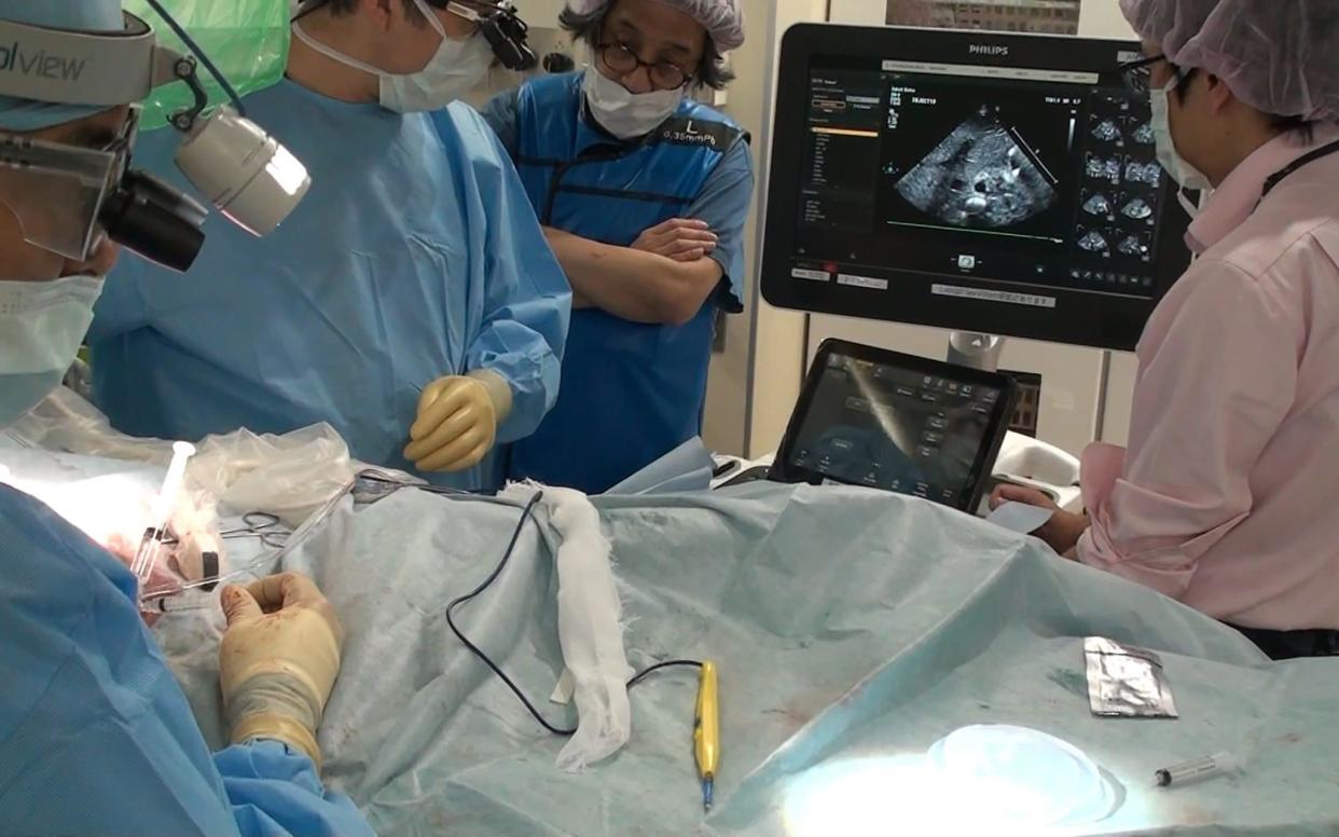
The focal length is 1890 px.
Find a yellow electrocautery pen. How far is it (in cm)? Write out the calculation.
Location: (707, 735)
Edges: (707, 663), (707, 810)
Apparent span = 810 - 663 = 147 px
True span ≈ 14.2 cm
Depth = focal length · true span / apparent span = 1890 · 14.2 / 147 = 182.6 cm
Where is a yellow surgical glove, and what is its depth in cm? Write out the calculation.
Location: (278, 660)
Edges: (277, 739), (278, 576)
Apparent span = √((278 - 277)² + (739 - 576)²) = 163 px
True span ≈ 15.8 cm
Depth = focal length · true span / apparent span = 1890 · 15.8 / 163 = 183.2 cm
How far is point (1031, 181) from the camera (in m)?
2.578
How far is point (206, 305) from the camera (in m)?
2.402
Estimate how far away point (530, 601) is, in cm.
201.0
